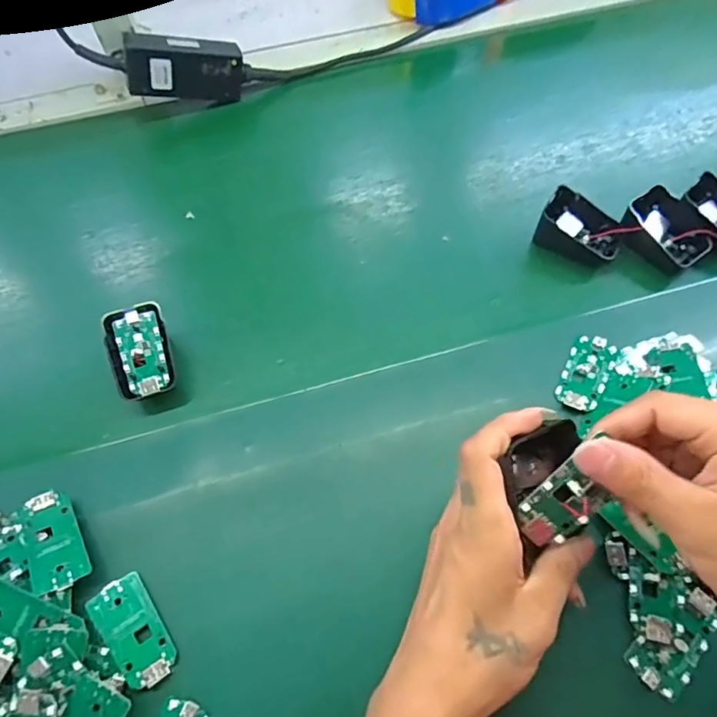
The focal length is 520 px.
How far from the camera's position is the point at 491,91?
2.321 feet

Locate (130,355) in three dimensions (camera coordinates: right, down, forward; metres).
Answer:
(-0.169, -0.003, 0.388)

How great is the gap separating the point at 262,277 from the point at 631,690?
560 mm

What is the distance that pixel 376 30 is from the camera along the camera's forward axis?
63.3cm

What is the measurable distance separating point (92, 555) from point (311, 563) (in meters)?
0.137

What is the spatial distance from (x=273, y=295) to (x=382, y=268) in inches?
5.81

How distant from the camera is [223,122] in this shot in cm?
61.8

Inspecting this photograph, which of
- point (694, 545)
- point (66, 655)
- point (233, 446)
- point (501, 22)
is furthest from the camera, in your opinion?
point (501, 22)

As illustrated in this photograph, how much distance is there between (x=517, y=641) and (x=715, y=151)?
1.736 feet

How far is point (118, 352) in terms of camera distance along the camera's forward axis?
388mm

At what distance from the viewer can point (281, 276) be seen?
0.686 meters

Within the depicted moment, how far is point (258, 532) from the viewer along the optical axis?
33.4 centimetres

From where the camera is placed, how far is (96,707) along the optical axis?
281 millimetres

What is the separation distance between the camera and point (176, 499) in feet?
1.144

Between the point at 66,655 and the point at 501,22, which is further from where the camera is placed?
the point at 501,22

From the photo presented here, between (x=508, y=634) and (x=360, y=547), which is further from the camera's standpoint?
(x=360, y=547)

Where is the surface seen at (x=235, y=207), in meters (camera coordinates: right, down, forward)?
(-0.155, -0.190, 0.656)

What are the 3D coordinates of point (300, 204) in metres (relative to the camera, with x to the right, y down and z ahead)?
(-0.074, -0.195, 0.663)

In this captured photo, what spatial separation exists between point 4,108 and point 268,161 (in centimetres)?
29.5

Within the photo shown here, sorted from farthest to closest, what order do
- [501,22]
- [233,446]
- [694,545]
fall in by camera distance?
[501,22] > [233,446] > [694,545]

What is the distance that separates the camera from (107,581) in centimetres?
32.5

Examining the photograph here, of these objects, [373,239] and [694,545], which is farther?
[373,239]

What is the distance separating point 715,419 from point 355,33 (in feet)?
1.965
